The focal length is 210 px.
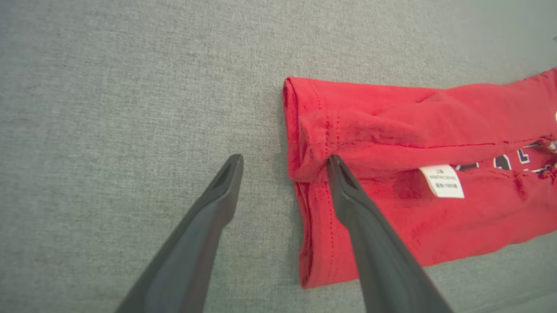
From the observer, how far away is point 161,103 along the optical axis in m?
0.12

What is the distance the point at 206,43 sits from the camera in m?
0.14

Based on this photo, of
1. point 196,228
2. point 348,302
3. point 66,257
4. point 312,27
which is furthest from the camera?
point 312,27

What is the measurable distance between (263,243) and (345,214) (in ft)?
0.19

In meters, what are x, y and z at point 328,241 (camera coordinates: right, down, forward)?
(0.027, 0.049, 0.113)

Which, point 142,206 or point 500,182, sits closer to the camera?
point 142,206

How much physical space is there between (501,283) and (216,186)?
0.24 metres

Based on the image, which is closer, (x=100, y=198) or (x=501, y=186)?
(x=100, y=198)

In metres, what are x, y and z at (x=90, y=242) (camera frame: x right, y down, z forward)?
(-0.090, 0.045, 0.098)

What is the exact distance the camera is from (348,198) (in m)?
0.08

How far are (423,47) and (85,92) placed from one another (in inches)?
10.49

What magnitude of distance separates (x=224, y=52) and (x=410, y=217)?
6.46 inches

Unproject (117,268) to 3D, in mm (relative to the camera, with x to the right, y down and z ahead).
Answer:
(-78, 58, 100)

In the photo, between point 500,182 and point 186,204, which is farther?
point 500,182

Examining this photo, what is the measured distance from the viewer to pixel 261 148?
5.12 inches

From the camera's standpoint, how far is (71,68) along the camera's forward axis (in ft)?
0.37

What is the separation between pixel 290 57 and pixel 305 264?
0.443ft

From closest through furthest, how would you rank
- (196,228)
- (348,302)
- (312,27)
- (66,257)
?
1. (196,228)
2. (66,257)
3. (348,302)
4. (312,27)

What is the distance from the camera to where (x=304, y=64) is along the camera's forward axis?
15.4 cm

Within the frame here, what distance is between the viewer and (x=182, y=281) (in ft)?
0.19

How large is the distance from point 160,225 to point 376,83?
17.7cm

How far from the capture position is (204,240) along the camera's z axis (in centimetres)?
6.7

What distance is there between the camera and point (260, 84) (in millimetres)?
140
